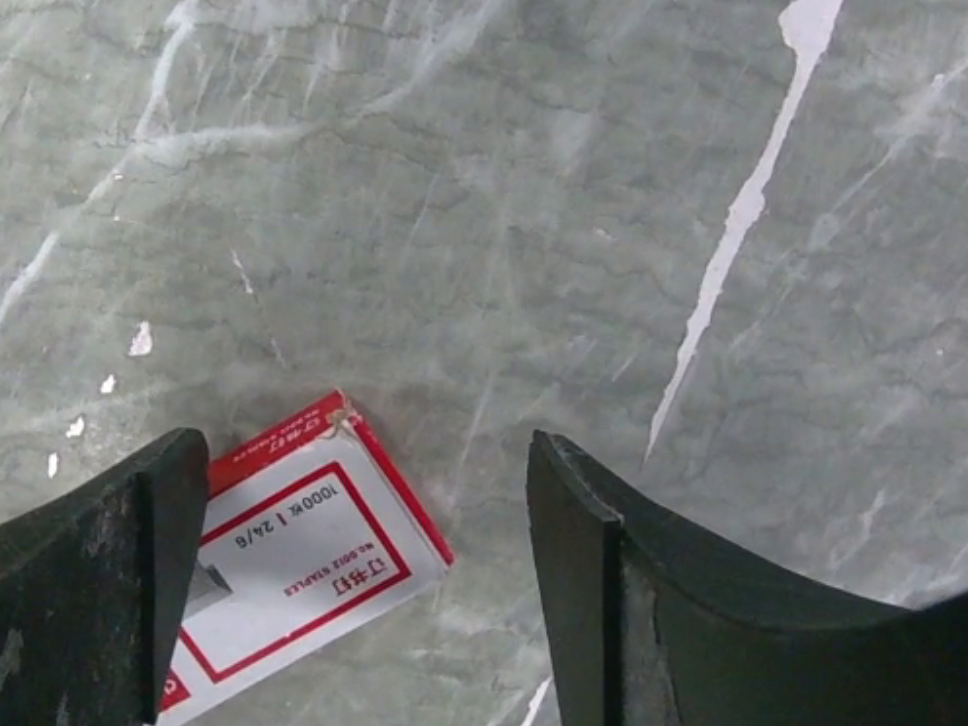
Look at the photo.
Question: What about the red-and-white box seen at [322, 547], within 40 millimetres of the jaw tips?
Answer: yes

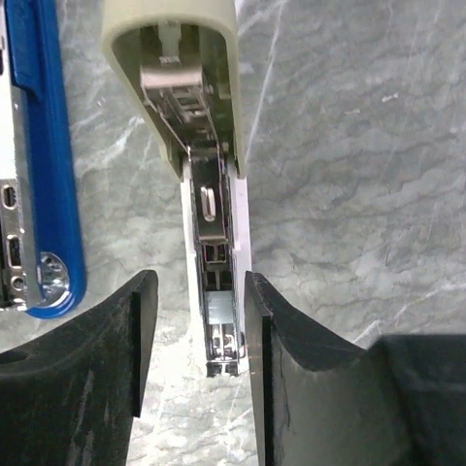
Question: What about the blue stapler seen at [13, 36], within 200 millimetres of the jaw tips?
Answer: yes

